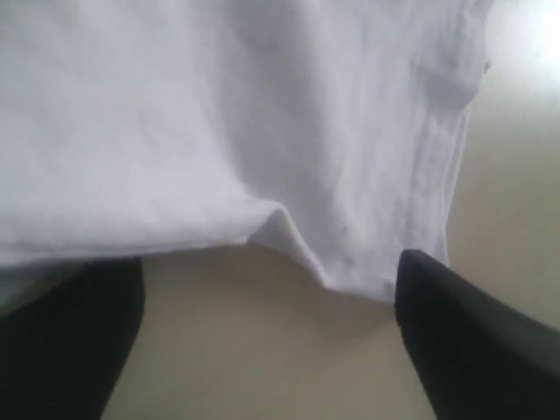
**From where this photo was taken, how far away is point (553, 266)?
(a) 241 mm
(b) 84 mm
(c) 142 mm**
a

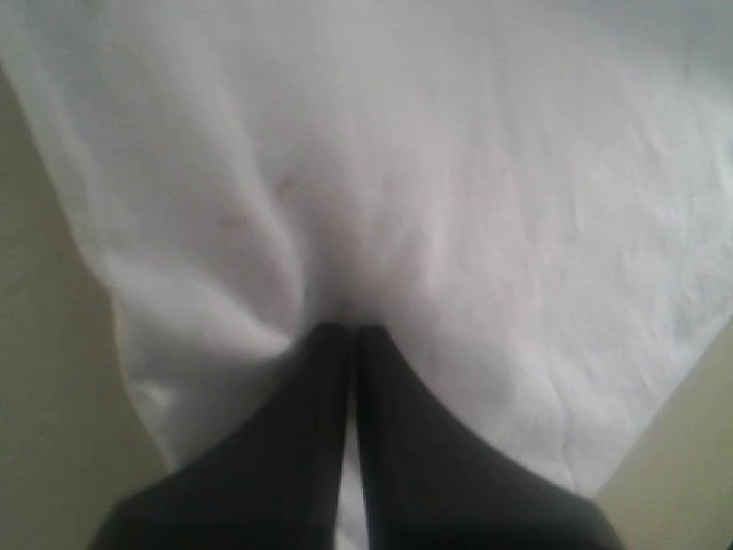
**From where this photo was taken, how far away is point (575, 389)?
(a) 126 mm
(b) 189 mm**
b

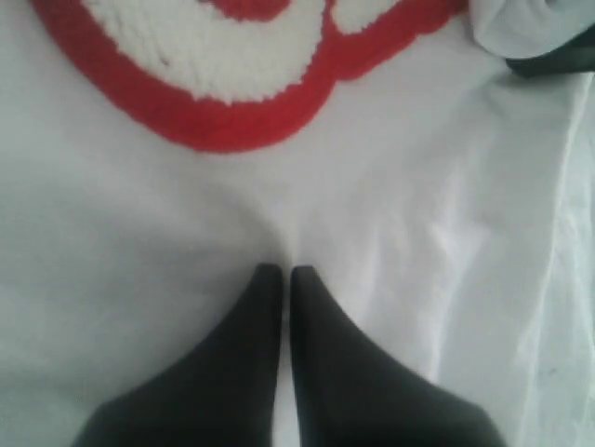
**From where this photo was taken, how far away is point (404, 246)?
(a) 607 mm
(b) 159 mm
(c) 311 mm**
b

